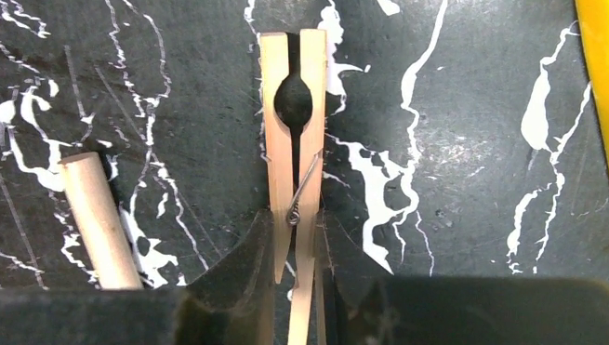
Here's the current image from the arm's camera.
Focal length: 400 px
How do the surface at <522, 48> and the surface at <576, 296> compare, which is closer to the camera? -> surface at <576, 296>
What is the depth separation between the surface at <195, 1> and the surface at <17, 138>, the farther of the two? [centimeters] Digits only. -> 2.6
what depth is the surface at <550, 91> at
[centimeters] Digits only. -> 13.1
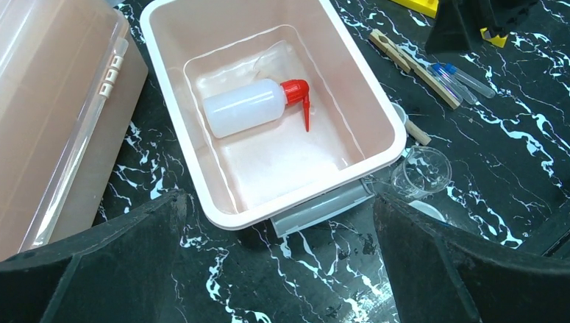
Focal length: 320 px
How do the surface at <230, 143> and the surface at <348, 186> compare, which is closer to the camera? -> surface at <348, 186>
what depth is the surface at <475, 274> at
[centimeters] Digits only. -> 7.1
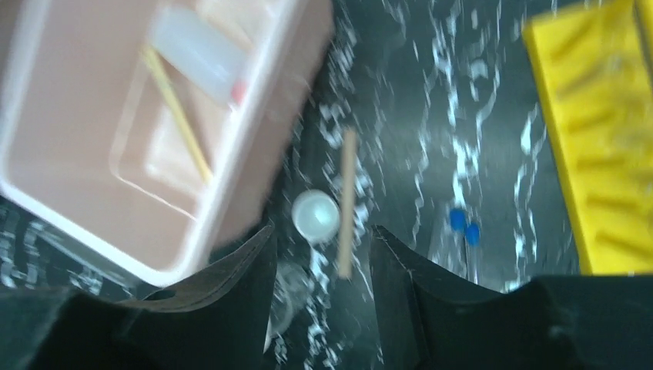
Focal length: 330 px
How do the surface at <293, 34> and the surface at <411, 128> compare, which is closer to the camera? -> surface at <293, 34>
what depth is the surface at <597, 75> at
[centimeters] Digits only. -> 26.4
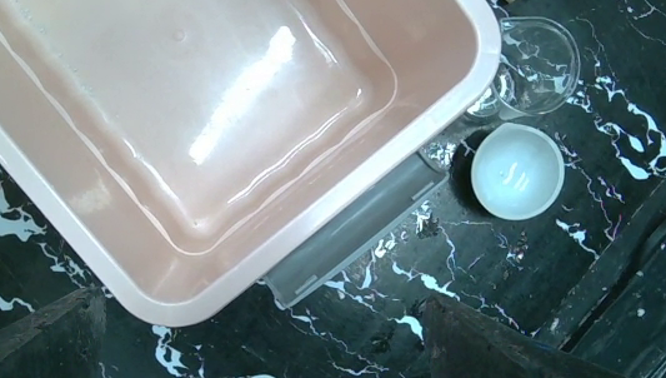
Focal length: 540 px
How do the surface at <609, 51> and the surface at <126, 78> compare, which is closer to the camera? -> surface at <126, 78>
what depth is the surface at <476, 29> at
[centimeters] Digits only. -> 25.7
